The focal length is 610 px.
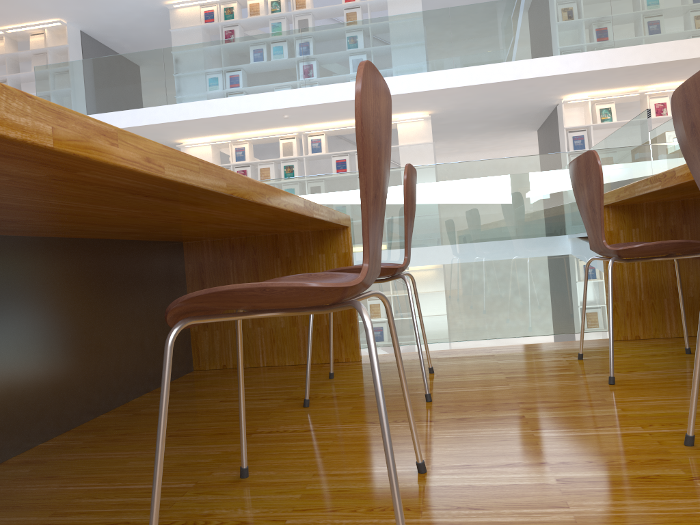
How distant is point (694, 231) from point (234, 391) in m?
1.91

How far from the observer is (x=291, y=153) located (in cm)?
865

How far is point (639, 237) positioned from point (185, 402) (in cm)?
187

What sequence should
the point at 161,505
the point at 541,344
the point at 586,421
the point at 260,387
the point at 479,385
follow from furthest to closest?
the point at 541,344 > the point at 260,387 > the point at 479,385 > the point at 586,421 > the point at 161,505

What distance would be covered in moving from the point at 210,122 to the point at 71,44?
10.4ft

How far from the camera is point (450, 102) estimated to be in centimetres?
785

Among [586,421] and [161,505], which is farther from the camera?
[586,421]

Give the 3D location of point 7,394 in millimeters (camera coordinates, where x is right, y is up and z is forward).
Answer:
(-853, -328, 1512)

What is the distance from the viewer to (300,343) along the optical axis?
253cm

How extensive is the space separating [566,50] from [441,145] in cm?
407

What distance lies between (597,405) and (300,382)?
1.02 m

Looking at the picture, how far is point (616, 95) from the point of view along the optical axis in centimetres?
784

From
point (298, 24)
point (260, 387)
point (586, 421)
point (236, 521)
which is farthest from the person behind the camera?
point (298, 24)

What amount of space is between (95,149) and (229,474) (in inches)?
32.0

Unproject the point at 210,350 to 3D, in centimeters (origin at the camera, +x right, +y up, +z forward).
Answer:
(-60, -38, 259)

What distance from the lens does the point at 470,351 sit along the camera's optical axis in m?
2.54

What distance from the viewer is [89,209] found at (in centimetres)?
113

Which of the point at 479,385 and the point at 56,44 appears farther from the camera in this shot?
the point at 56,44

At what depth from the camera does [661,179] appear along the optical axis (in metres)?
1.80

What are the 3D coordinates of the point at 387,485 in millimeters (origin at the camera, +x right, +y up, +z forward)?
(70, -414, 1125)

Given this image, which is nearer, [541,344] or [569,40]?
[541,344]

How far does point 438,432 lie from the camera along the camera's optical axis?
143cm

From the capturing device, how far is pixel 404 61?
24.0 ft
